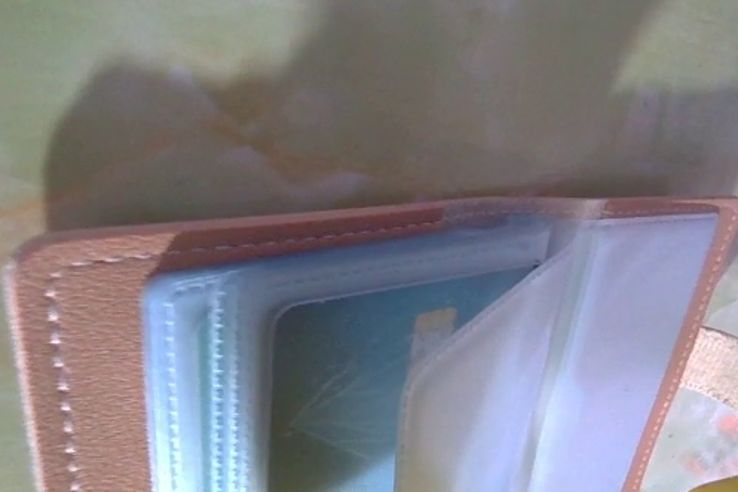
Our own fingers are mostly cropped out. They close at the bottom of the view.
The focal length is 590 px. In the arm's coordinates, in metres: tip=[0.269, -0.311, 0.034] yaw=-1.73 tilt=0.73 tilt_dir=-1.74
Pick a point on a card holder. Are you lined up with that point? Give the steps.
Card holder: at (92, 397)
Spot straight below the gripper: (426, 477)
Error right in the picture ~ -0.040 m
Error up in the picture ~ 0.030 m
Picture right, in the arm's axes = (cos(yaw), sin(yaw)) = (cos(-1.73), sin(-1.73)) = (-0.159, -0.987)
Picture up, in the arm's axes = (-sin(yaw), cos(yaw)) = (0.987, -0.159)
Move = error right * picture right + error up * picture up = -0.040 * (-0.159, -0.987) + 0.030 * (0.987, -0.159) = (0.036, 0.035) m
New position = tip + move = (0.269, -0.311) + (0.036, 0.035) = (0.305, -0.276) m
Distance to move = sqrt(0.036**2 + 0.035**2) = 0.050 m
Lined up (within 0.02 m)? 0.050 >= 0.02, so no
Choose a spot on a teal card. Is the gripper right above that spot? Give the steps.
Teal card: at (346, 397)
Spot straight below the gripper: (426, 477)
Error right in the picture ~ -0.010 m
Error up in the picture ~ 0.020 m
Picture right, in the arm's axes = (cos(yaw), sin(yaw)) = (cos(-1.73), sin(-1.73)) = (-0.159, -0.987)
Picture up, in the arm's axes = (-sin(yaw), cos(yaw)) = (0.987, -0.159)
Move = error right * picture right + error up * picture up = -0.010 * (-0.159, -0.987) + 0.020 * (0.987, -0.159) = (0.021, 0.007) m
New position = tip + move = (0.269, -0.311) + (0.021, 0.007) = (0.290, -0.304) m
Distance to move = sqrt(0.021**2 + 0.007**2) = 0.022 m
Lined up (within 0.02 m)? 0.022 >= 0.02, so no
